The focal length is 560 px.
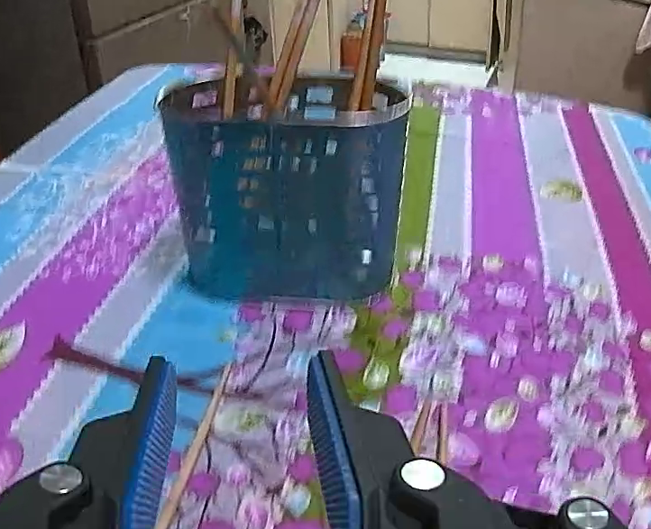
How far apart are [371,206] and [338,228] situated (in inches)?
0.97

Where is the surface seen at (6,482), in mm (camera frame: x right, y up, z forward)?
(-178, -129, 262)

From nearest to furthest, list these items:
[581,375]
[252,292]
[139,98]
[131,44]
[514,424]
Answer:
[514,424], [581,375], [252,292], [139,98], [131,44]

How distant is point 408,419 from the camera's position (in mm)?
310

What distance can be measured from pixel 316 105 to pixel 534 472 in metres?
0.267

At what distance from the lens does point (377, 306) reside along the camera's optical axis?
1.259 ft

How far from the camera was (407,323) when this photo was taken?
0.371 metres

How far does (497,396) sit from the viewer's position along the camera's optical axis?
32.2cm

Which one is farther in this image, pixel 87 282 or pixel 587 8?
pixel 587 8

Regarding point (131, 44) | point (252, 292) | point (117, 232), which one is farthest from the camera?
point (131, 44)

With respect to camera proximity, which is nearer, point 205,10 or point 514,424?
point 514,424

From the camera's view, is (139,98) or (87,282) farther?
(139,98)

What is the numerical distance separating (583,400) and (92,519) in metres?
0.318

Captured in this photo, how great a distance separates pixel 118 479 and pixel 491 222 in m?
0.426

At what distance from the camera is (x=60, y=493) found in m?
0.071

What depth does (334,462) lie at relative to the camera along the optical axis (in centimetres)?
9.2

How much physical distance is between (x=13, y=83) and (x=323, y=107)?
0.930 m

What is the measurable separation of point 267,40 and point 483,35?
65.57 inches

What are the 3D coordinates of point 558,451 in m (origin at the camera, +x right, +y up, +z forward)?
(0.138, -0.107, 0.289)

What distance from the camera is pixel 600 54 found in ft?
4.859

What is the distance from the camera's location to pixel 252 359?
0.346 m

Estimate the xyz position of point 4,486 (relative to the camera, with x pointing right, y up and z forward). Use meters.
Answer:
(-0.179, -0.131, 0.260)

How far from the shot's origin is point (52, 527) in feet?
0.217
